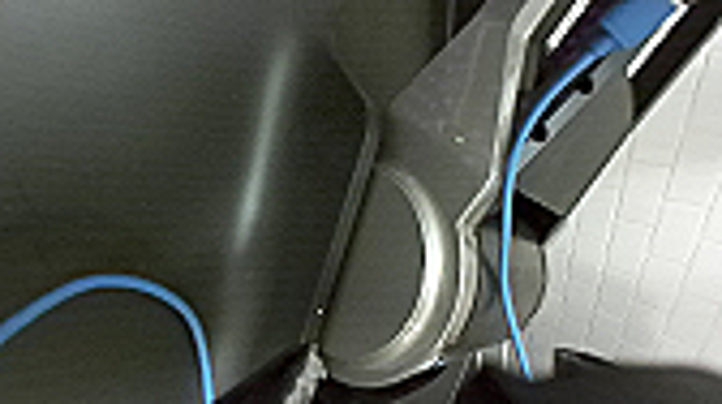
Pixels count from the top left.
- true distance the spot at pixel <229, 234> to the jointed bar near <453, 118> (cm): 12
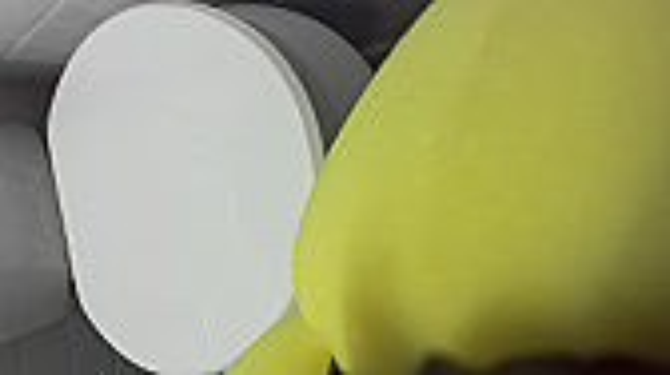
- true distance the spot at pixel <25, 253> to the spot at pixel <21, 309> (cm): 7
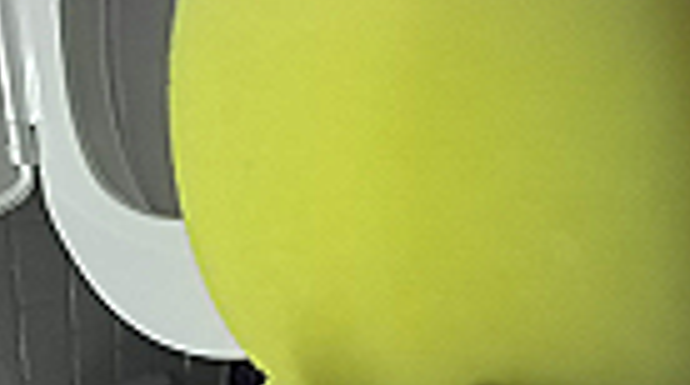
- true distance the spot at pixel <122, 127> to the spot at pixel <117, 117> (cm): 1
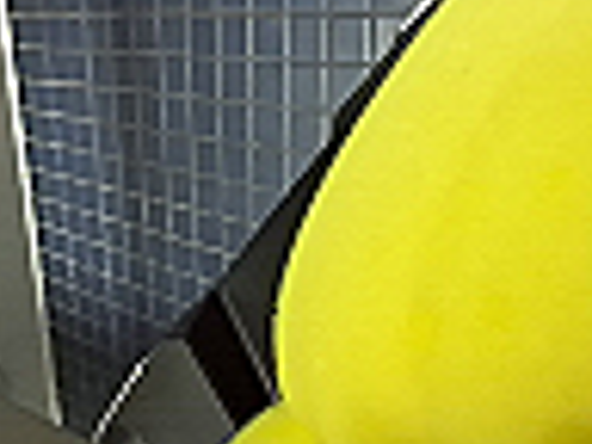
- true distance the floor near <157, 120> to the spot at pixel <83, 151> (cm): 19
